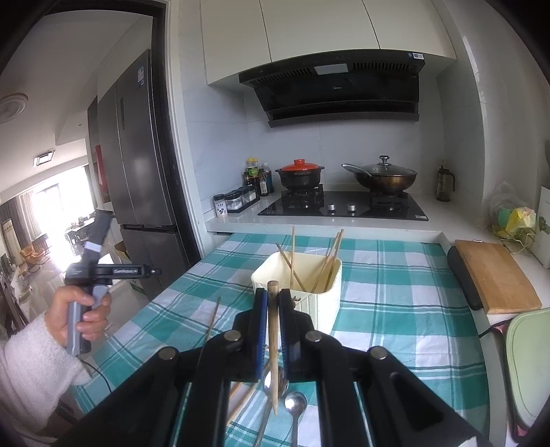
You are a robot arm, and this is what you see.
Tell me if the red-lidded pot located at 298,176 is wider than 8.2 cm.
yes
